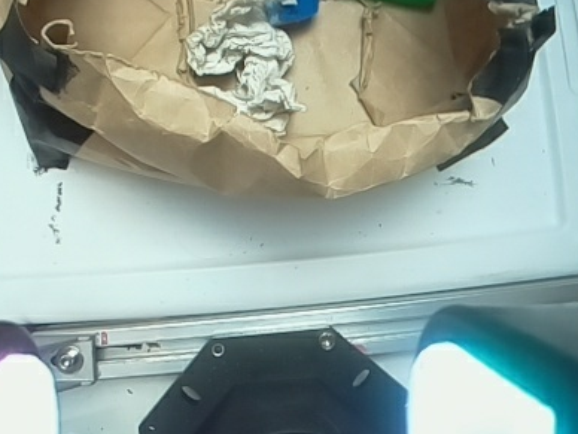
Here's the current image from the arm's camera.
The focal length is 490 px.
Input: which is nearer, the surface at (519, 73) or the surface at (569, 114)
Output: surface at (519, 73)
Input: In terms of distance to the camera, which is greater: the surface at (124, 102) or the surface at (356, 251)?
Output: surface at (356, 251)
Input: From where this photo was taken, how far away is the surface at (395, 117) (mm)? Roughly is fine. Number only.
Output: 292
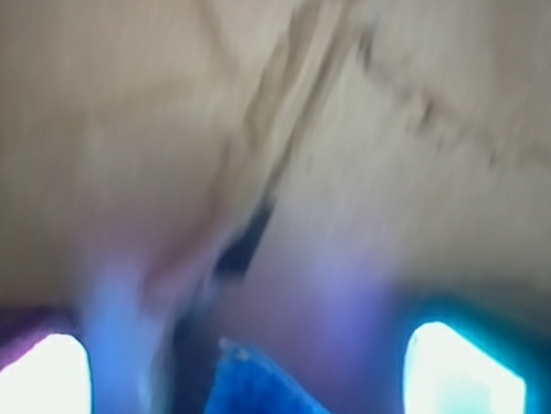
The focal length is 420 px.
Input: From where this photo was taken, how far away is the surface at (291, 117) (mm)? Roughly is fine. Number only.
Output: 73
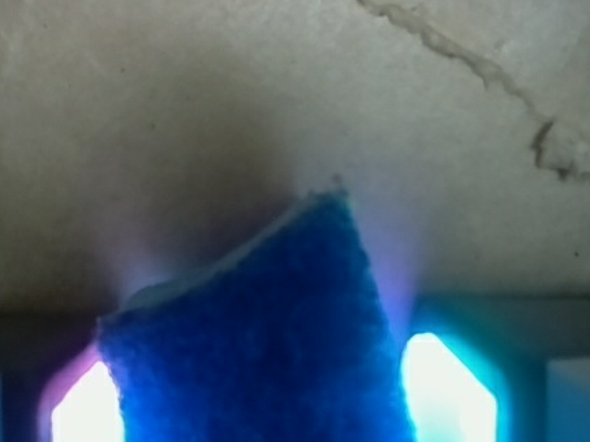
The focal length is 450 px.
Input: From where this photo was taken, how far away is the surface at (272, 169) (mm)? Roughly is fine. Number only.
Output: 61
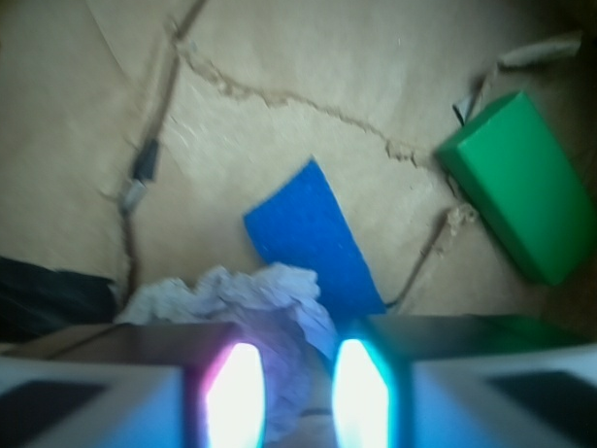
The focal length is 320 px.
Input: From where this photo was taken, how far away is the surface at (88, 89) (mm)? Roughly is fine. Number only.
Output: 107
